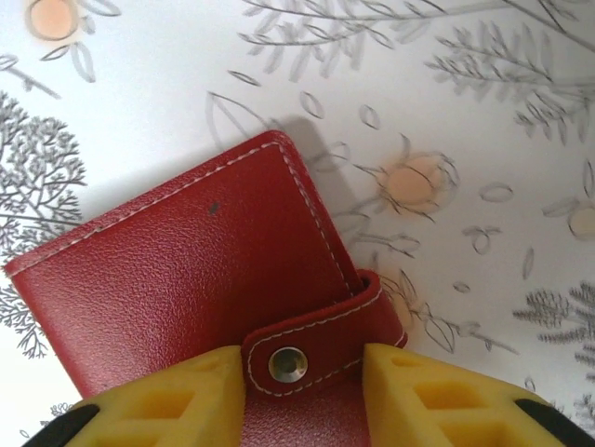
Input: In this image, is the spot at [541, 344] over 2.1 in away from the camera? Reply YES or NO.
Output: YES
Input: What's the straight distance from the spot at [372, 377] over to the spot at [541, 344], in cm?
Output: 5.6 cm or so.
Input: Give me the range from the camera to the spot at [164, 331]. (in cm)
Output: I'd say 9.1 cm.
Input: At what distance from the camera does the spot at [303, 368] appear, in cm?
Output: Approximately 8.8 cm.
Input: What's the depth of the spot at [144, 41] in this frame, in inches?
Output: Somewhere near 3.7 in.
